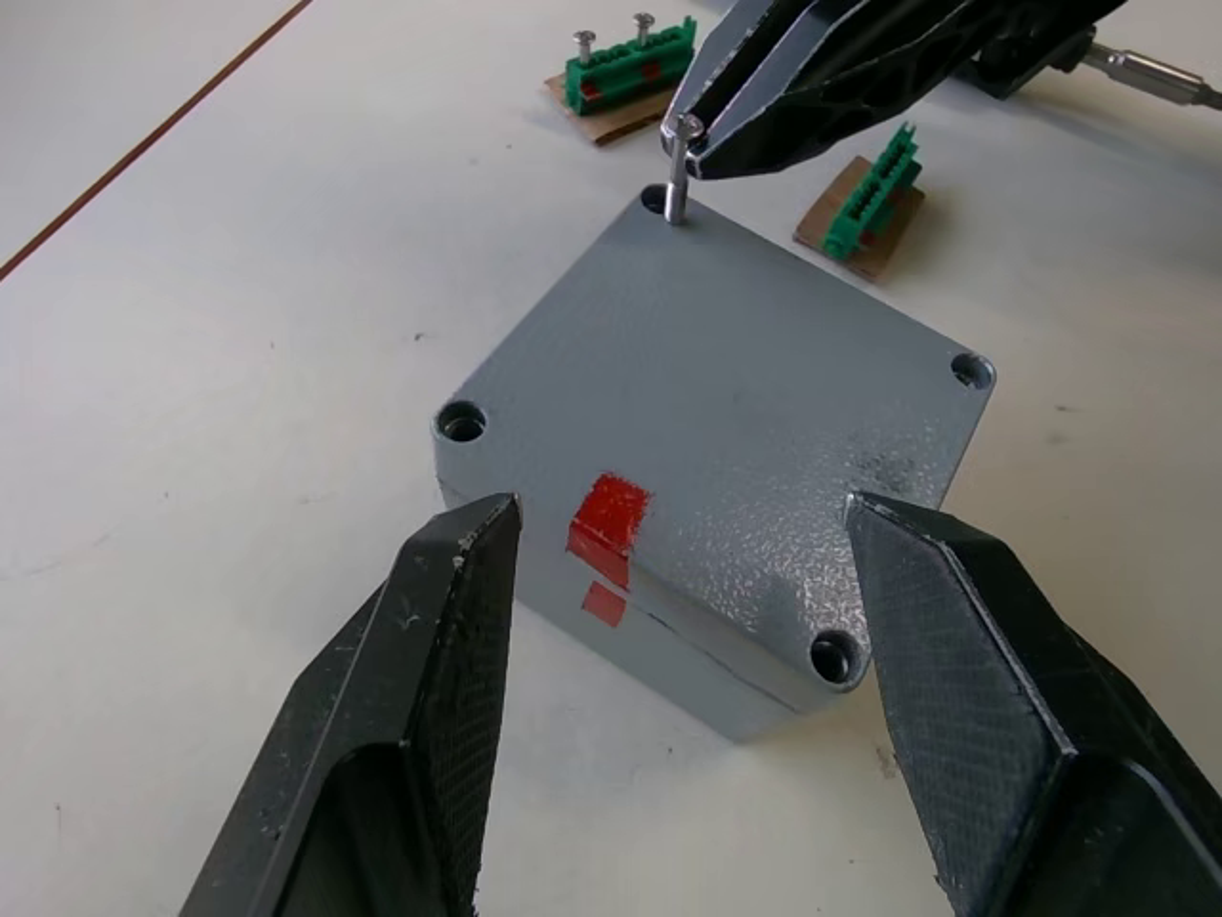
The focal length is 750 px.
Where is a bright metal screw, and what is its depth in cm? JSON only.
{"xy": [678, 170], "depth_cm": 14.1}
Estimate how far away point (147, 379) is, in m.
0.180
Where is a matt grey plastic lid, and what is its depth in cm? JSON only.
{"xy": [745, 430], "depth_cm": 12.4}
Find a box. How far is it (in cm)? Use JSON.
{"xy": [669, 640], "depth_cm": 12.8}
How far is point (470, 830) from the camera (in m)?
0.071
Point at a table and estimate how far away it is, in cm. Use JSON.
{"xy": [212, 344], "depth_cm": 18.6}
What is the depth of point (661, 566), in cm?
11.2
